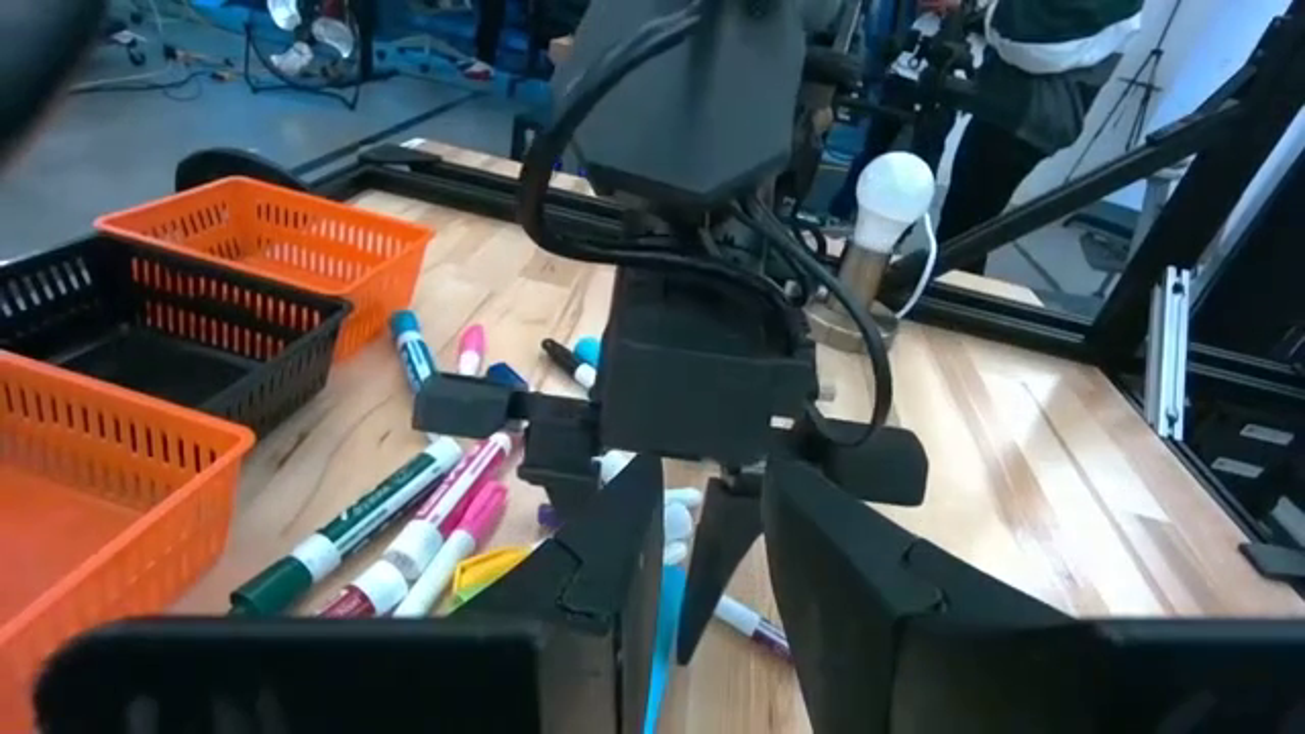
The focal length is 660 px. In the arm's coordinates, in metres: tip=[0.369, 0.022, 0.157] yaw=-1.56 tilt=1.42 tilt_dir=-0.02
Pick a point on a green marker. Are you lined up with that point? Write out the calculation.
Green marker: at (274, 590)
Spot straight below the gripper: below the image
Gap right in the image: about -0.134 m
Gap up in the image: about 0.089 m
Image right, in the arm's axes = (cos(yaw), sin(yaw)) = (cos(-1.56), sin(-1.56)) = (0.011, -1.000)
Image up, in the arm's axes = (-sin(yaw), cos(yaw)) = (1.000, 0.011)
Move = gap right * image right + gap up * image up = -0.134 * (0.011, -1.000) + 0.089 * (1.000, 0.011) = (0.088, 0.135) m
New position = tip + move = (0.369, 0.022) + (0.088, 0.135) = (0.457, 0.157) m
Distance to move = sqrt(0.088^2 + 0.135^2) = 0.161 m
Lined up (within 0.02 m)? 0.161 >= 0.02, so no
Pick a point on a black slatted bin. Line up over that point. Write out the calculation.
Black slatted bin: at (192, 333)
Spot straight below the gripper: below the image
Gap right in the image: about -0.258 m
Gap up in the image: about 0.252 m
Image right, in the arm's axes = (cos(yaw), sin(yaw)) = (cos(-1.56), sin(-1.56)) = (0.011, -1.000)
Image up, in the arm's axes = (-sin(yaw), cos(yaw)) = (1.000, 0.011)
Move = gap right * image right + gap up * image up = -0.258 * (0.011, -1.000) + 0.252 * (1.000, 0.011) = (0.249, 0.261) m
New position = tip + move = (0.369, 0.022) + (0.249, 0.261) = (0.618, 0.283) m
Distance to move = sqrt(0.249^2 + 0.261^2) = 0.361 m
Lined up already (within 0.02 m)? 0.361 >= 0.02, so no
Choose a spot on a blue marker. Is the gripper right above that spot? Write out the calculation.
Blue marker: at (414, 353)
Spot straight below the gripper: below the image
Gap right in the image: about -0.135 m
Gap up in the image: about 0.261 m
Image right, in the arm's axes = (cos(yaw), sin(yaw)) = (cos(-1.56), sin(-1.56)) = (0.011, -1.000)
Image up, in the arm's axes = (-sin(yaw), cos(yaw)) = (1.000, 0.011)
Move = gap right * image right + gap up * image up = -0.135 * (0.011, -1.000) + 0.261 * (1.000, 0.011) = (0.260, 0.138) m
New position = tip + move = (0.369, 0.022) + (0.260, 0.138) = (0.629, 0.160) m
Distance to move = sqrt(0.260^2 + 0.138^2) = 0.294 m
Lined up (within 0.02 m)? 0.294 >= 0.02, so no
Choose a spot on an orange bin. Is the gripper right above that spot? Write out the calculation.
Orange bin: at (341, 251)
Spot straight below the gripper: below the image
Gap right in the image: about -0.216 m
Gap up in the image: about 0.356 m
Image right, in the arm's axes = (cos(yaw), sin(yaw)) = (cos(-1.56), sin(-1.56)) = (0.011, -1.000)
Image up, in the arm's axes = (-sin(yaw), cos(yaw)) = (1.000, 0.011)
Move = gap right * image right + gap up * image up = -0.216 * (0.011, -1.000) + 0.356 * (1.000, 0.011) = (0.354, 0.220) m
New position = tip + move = (0.369, 0.022) + (0.354, 0.220) = (0.723, 0.242) m
Distance to move = sqrt(0.354^2 + 0.220^2) = 0.417 m
Lined up (within 0.02 m)? 0.417 >= 0.02, so no
